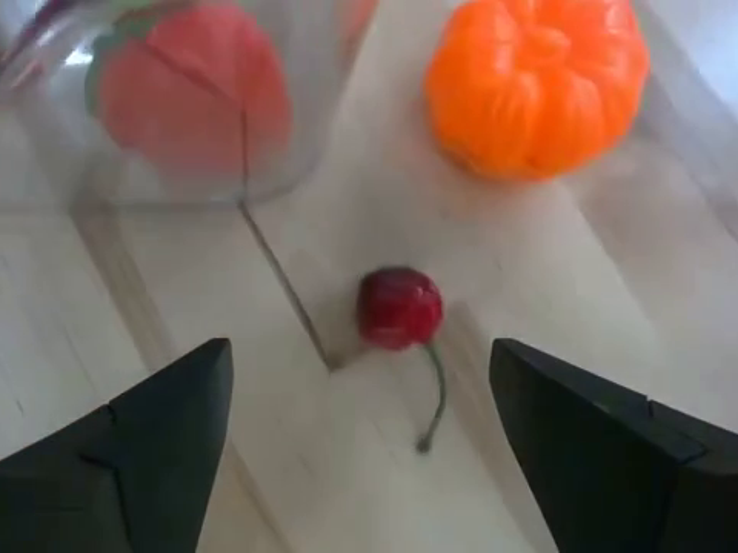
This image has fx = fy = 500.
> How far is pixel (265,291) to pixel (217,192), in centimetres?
about 3.2 centimetres
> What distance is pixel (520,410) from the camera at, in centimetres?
about 9.8 centimetres
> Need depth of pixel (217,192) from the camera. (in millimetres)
about 142 millimetres
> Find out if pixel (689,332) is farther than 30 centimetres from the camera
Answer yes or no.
no
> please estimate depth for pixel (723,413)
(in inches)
about 5.9 inches
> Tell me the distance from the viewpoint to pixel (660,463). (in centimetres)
about 6.5 centimetres
